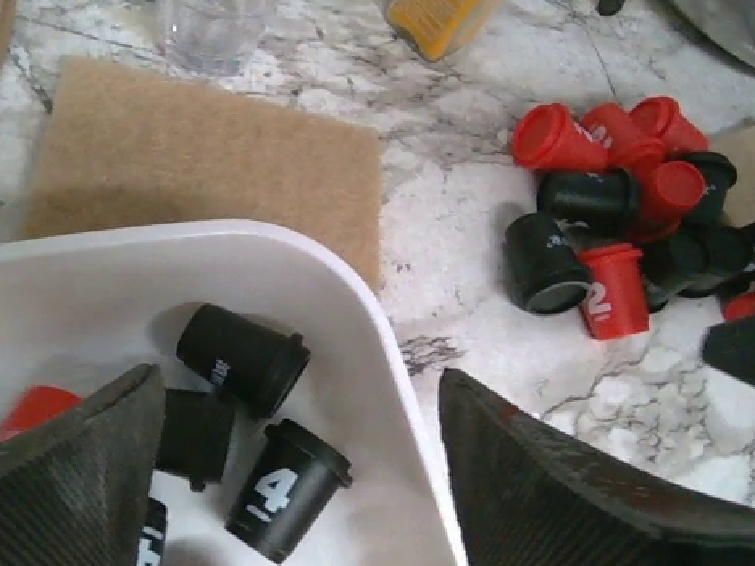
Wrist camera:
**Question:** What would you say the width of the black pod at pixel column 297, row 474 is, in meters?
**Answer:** 0.027 m.

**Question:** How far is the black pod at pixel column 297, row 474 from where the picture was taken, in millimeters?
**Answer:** 211 mm.

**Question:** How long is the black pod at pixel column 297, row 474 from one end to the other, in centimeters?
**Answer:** 4.1 cm.

